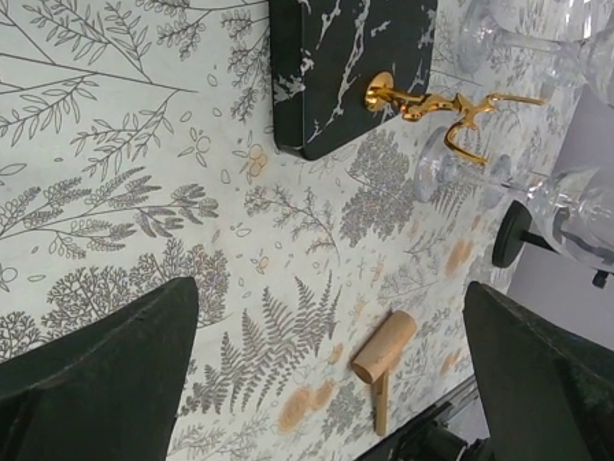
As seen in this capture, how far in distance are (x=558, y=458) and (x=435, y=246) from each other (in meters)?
0.475

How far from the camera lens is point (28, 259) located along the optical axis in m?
0.204

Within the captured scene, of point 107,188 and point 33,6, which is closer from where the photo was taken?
point 33,6

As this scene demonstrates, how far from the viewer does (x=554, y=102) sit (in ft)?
2.465

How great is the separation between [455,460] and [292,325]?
1.643 ft

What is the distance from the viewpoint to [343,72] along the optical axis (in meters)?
0.284

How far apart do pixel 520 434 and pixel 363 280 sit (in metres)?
0.340

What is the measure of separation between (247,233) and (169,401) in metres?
0.177

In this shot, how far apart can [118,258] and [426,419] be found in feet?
2.129

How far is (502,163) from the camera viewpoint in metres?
0.639

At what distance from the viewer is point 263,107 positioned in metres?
0.275

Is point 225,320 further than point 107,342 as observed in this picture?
Yes

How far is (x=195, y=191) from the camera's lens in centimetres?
25.9

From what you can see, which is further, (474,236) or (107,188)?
(474,236)

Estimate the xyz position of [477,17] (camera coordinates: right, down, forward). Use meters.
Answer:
(0.144, -0.179, 0.442)

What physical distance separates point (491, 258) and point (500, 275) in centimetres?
10.2

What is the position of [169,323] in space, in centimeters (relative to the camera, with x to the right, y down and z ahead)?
(-3.2, 2.2, 12.8)

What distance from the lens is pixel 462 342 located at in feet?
2.645

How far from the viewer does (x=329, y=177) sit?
348mm

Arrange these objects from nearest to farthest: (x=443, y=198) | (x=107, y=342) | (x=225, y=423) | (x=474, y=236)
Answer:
(x=107, y=342) → (x=225, y=423) → (x=443, y=198) → (x=474, y=236)

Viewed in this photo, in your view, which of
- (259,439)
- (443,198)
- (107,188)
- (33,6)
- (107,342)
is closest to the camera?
(107,342)

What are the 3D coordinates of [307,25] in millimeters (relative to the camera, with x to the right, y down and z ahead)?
(0, -95, 249)

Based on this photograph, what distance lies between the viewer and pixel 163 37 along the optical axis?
21.5 cm
